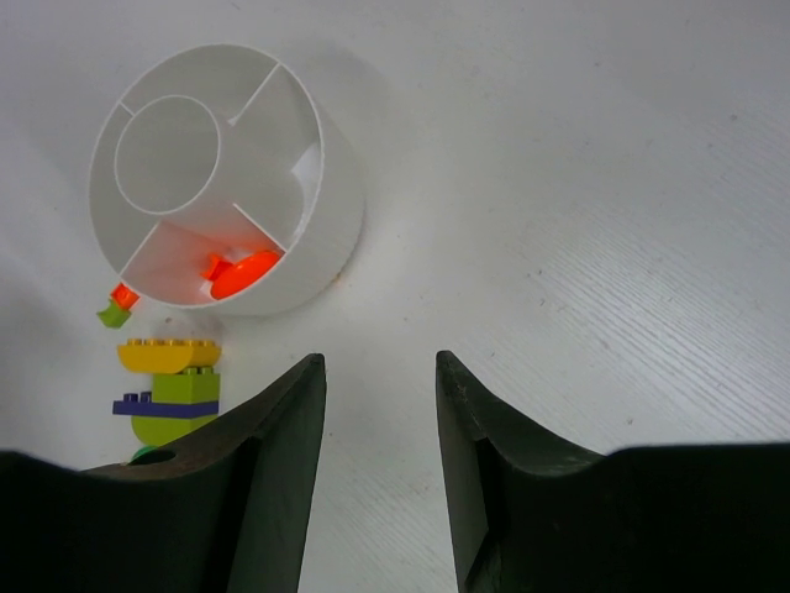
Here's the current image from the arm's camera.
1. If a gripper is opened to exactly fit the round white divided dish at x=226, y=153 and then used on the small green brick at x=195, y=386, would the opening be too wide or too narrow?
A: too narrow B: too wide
B
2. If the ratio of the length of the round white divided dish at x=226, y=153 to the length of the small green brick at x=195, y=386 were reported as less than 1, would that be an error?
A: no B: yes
B
